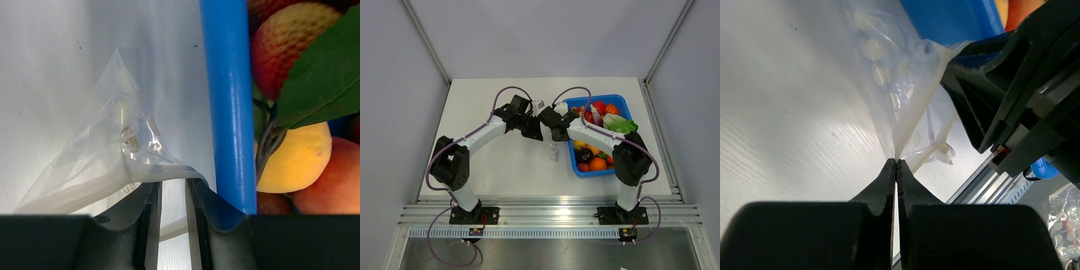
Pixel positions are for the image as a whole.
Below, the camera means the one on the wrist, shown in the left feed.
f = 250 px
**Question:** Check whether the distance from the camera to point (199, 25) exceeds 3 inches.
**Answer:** yes

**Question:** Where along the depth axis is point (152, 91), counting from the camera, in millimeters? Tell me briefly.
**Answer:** From where the picture was taken, point (152, 91) is about 220 millimeters away.

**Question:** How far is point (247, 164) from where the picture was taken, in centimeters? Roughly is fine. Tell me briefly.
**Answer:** Point (247, 164) has a depth from the camera of 11 centimeters.

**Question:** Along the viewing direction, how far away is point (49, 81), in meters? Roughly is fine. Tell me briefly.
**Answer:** Seen from the camera, point (49, 81) lies at a depth of 0.21 meters.

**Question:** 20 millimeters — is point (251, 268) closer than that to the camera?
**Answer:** no

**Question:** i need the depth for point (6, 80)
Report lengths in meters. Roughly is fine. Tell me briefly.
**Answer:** From the lens, point (6, 80) is about 0.20 meters away.

